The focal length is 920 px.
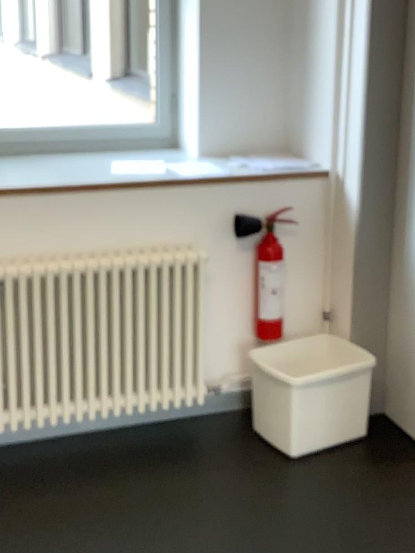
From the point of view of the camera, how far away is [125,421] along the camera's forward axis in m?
3.43

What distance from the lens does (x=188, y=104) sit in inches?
151

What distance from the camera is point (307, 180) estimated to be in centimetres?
354

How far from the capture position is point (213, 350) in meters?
3.47

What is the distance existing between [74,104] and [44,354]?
1283 mm

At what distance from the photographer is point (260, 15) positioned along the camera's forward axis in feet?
12.3

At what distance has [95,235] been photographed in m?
3.37

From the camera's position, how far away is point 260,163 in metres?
3.64

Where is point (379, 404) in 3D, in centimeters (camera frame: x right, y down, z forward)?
(68, 51, 368)

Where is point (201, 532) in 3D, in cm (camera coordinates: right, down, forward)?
(-2, 79, 290)

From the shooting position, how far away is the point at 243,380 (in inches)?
141

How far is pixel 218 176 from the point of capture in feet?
11.3

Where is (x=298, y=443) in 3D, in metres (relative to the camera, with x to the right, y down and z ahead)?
(0.33, 0.59, 3.32)
